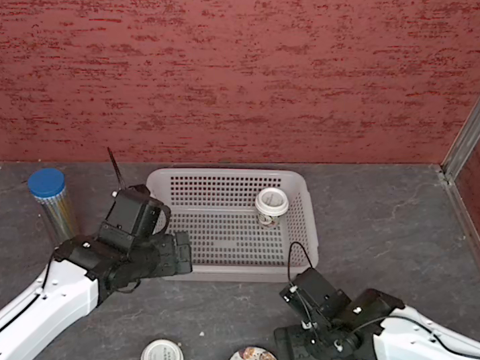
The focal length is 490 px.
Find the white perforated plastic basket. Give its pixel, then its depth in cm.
(217, 209), 113.0 cm
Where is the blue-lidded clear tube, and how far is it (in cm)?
(48, 185), 91.1 cm
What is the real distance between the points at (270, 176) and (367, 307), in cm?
52.2
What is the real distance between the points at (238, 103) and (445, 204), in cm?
55.3
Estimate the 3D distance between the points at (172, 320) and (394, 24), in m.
0.738
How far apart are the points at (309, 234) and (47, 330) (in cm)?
60.8
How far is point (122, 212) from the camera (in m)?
0.642
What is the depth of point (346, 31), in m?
0.981
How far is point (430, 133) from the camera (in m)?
1.200
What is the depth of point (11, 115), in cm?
115.7
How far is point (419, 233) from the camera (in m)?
1.110
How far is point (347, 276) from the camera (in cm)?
104.0
